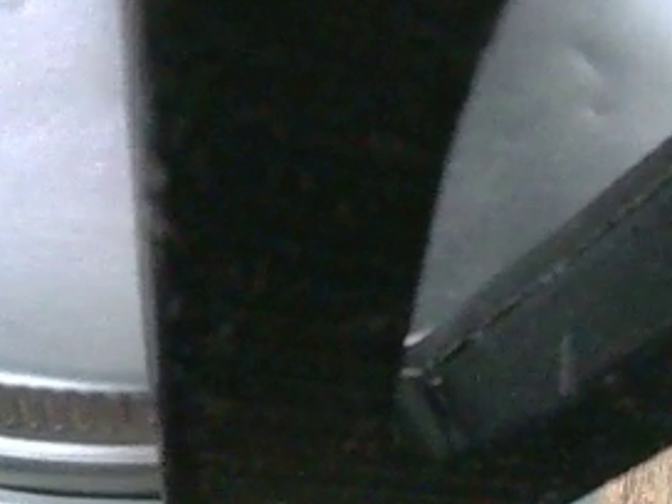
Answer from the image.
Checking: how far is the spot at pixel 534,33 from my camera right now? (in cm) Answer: ~8 cm
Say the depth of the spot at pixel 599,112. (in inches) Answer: ~3 in
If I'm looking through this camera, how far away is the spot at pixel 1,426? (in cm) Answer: ~5 cm
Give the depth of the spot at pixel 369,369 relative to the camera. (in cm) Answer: ~4 cm
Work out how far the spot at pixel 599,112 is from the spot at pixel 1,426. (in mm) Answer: ~47 mm
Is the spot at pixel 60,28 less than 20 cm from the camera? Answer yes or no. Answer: Yes
